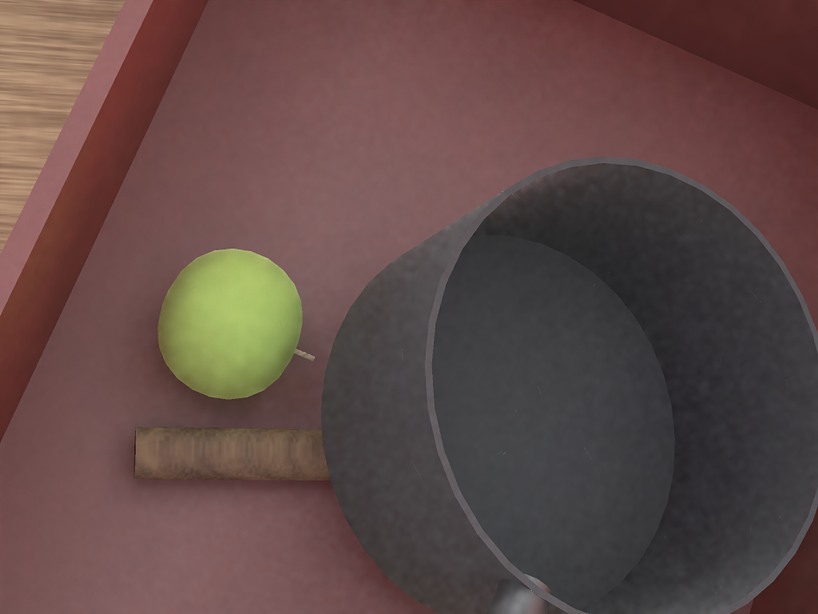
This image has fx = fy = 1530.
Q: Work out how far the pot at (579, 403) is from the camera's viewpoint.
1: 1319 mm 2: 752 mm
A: 2
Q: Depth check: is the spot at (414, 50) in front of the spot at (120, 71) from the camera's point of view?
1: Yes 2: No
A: 2
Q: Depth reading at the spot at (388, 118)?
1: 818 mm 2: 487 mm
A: 1
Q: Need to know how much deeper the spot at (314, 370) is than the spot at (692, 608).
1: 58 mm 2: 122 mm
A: 2
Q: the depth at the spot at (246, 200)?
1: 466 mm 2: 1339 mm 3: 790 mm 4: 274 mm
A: 3
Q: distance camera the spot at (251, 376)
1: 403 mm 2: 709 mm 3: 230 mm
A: 2
